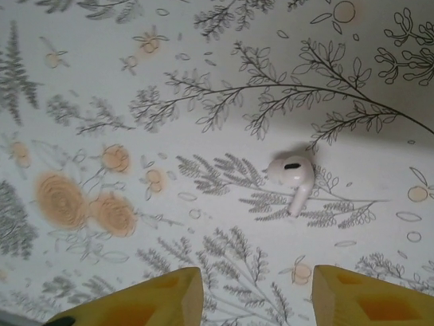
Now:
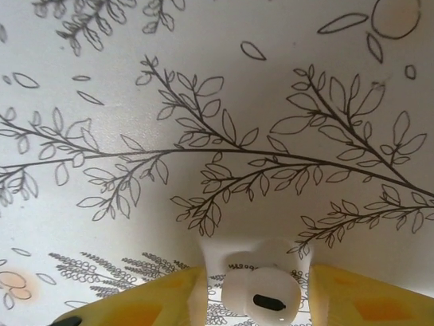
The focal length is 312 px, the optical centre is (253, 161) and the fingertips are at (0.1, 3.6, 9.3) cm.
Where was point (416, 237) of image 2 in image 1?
[380, 136]
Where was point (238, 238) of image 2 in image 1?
[278, 140]
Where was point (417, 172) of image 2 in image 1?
[371, 91]
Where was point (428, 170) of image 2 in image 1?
[377, 90]
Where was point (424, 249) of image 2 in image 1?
[387, 145]
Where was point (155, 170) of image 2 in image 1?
[236, 98]
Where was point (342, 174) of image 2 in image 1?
[331, 95]
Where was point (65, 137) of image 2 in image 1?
[196, 83]
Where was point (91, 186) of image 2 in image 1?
[204, 111]
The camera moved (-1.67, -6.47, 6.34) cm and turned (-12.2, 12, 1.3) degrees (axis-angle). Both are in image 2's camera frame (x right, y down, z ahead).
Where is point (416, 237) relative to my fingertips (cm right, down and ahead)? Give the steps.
In image 1: (380, 136)
Lens distortion: small
Without the rotation = (380, 136) rotated by (12.2, -12, -1.3) degrees = (311, 68)
Disparity in y = 68 - 237 = -169 px
Pixels from centre = 68 - 161 = -93 px
Depth = (focal length × move down - pixels from centre × move ahead) / disparity = (312 × (-6.47) - (-93) × 6.34) / (-169) = (-2018.64 - (-589.62)) / (-169) = -1429.02 / (-169) = 8.5 cm
Right of the camera = (x - centre x) × depth / focal length = (416 - 253) × 8.5 / 312 = 4.4 cm
Down from the camera = (y - centre y) × depth / focal length = (237 - 161) × 8.5 / 312 = 2.1 cm
From the fingertips = (right, down, depth) - fingertips = (4.4, 2.1, 8.5) - (0.1, 3.6, 9.3) = (4.3, -1.5, -0.8) cm
Would closing now pinch that exact spot? maybe
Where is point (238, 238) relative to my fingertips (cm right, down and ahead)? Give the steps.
In image 1: (278, 140)
Lens distortion: small
Without the rotation = (278, 140) rotated by (12.2, -12, -1.3) degrees = (211, 71)
Disparity in y = 71 - 238 = -167 px
Pixels from centre = 71 - 161 = -90 px
Depth = (focal length × move down - pixels from centre × move ahead) / disparity = (312 × (-6.47) - (-90) × 6.34) / (-167) = (-2018.64 - (-570.6)) / (-167) = -1448.04 / (-167) = 8.7 cm
Right of the camera = (x - centre x) × depth / focal length = (238 - 253) × 8.7 / 312 = -0.4 cm
Down from the camera = (y - centre y) × depth / focal length = (238 - 161) × 8.7 / 312 = 2.1 cm
From the fingertips = (right, down, depth) - fingertips = (-0.4, 2.1, 8.7) - (0.1, 3.6, 9.3) = (-0.5, -1.5, -0.6) cm
Would closing now pinch that exact spot? maybe
